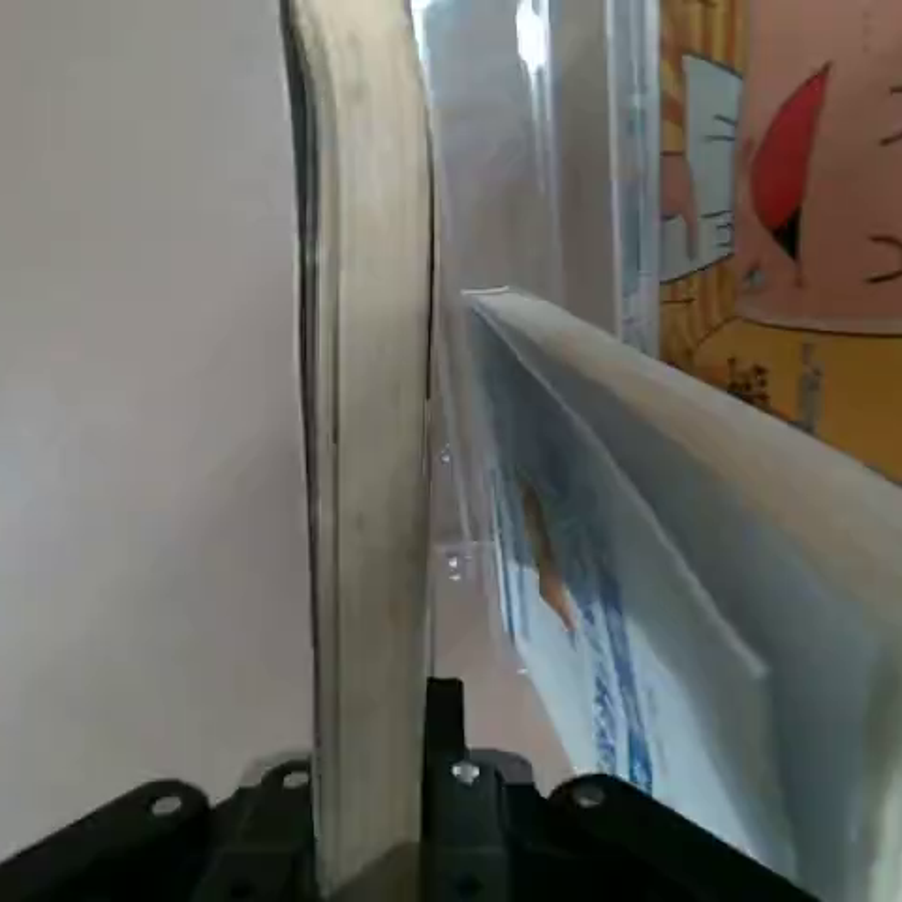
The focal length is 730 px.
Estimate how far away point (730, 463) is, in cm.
14.0
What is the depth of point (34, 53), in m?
0.33
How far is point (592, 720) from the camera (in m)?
0.24
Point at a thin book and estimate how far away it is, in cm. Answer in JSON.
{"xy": [369, 472], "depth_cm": 8.4}
